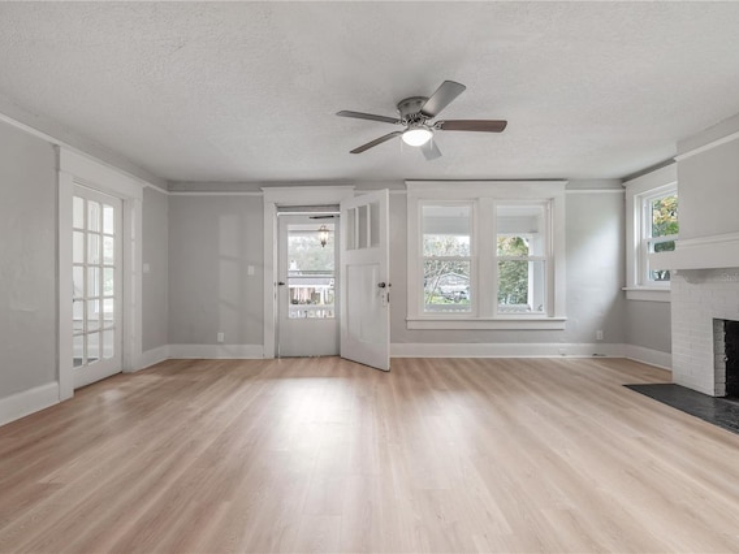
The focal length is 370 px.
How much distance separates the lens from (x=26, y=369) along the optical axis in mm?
2724

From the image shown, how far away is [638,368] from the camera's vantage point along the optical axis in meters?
4.41

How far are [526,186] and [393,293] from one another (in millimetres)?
2242

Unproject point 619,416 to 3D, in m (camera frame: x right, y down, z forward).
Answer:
(1.85, 1.04, 2.87)

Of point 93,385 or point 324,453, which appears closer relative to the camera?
point 324,453

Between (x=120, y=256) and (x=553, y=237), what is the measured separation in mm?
5329

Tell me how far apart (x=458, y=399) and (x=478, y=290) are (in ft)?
6.96

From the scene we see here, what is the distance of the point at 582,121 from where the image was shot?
3.21 m

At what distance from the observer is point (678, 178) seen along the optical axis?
12.4 ft

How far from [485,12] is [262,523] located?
2.55m

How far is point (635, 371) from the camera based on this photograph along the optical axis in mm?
4291

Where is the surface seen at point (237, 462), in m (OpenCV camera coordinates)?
(-0.74, 1.04, 2.06)

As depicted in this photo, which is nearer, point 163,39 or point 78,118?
point 163,39

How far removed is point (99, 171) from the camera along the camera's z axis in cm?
349

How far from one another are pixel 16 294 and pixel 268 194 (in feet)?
9.34

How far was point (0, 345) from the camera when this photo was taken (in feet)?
8.26

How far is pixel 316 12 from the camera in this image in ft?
5.91

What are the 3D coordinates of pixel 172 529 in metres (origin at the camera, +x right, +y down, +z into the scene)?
(-0.80, 1.03, 1.48)

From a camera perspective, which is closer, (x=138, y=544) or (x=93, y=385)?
(x=138, y=544)

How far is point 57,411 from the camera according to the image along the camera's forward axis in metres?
2.79

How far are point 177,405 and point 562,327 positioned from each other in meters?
4.63

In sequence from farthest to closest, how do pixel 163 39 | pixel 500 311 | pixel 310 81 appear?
pixel 500 311 > pixel 310 81 > pixel 163 39

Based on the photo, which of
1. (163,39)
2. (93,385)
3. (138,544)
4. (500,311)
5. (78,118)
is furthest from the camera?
(500,311)
